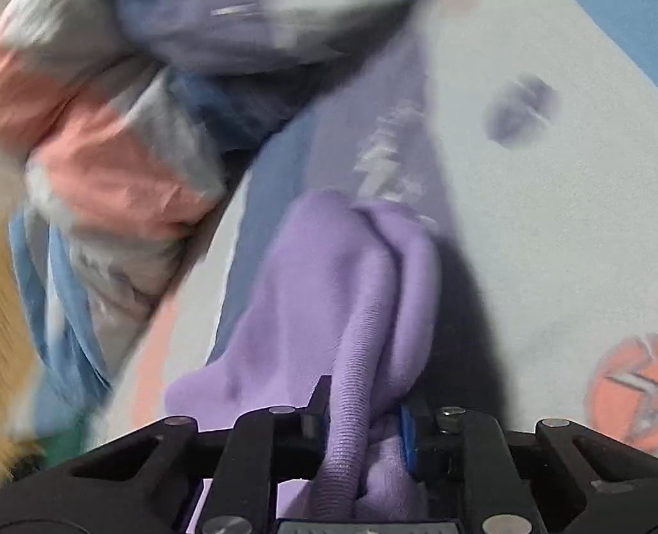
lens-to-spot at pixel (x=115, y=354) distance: 79.8 cm
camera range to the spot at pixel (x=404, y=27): 36.9 cm
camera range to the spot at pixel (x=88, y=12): 43.8 cm
